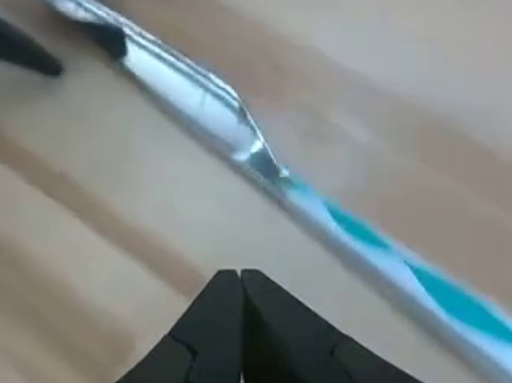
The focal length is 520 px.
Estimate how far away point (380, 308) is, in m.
0.134
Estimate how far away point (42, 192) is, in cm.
15.8
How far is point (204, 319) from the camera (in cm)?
7.9
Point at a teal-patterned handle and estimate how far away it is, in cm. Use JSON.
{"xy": [493, 339], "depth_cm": 12.7}
